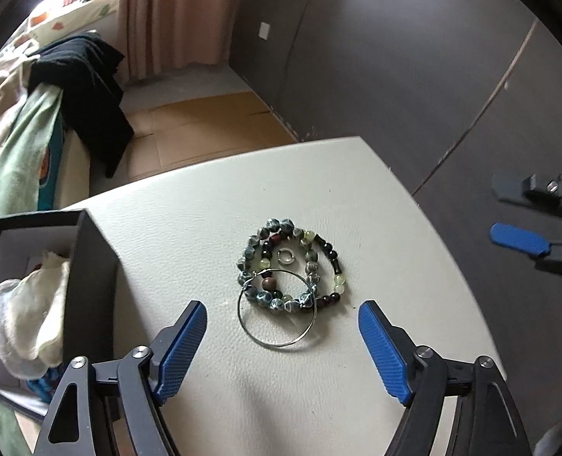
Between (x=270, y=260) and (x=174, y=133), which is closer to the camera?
(x=270, y=260)

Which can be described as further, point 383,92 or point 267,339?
point 383,92

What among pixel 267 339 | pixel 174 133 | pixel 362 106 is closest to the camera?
pixel 267 339

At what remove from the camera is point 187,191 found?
0.181 m

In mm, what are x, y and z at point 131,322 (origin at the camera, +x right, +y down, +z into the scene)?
(-96, 59, 120)

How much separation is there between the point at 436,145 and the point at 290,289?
1.786ft

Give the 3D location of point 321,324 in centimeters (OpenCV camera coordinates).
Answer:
(2.7, 6.5, 14.9)

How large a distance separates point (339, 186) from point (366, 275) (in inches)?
3.49

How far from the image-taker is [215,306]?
0.141m

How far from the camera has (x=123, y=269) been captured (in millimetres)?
136

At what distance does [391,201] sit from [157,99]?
122.8cm

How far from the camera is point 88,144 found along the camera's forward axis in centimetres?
51.3

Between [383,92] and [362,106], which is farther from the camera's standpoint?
[362,106]

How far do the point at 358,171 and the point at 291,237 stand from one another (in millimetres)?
118

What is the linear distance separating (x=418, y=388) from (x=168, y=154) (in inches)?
36.19

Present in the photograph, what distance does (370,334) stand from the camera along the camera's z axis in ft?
0.305

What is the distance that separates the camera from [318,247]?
0.588 ft

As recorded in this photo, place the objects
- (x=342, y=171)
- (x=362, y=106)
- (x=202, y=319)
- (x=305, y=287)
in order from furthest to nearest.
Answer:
1. (x=362, y=106)
2. (x=342, y=171)
3. (x=305, y=287)
4. (x=202, y=319)

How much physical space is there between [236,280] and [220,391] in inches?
2.89

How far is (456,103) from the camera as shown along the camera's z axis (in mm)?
374

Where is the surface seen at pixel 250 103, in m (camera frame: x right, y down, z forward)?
(-0.151, -0.618, 1.057)

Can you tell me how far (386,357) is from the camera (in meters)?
0.075

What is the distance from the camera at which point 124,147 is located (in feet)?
2.412
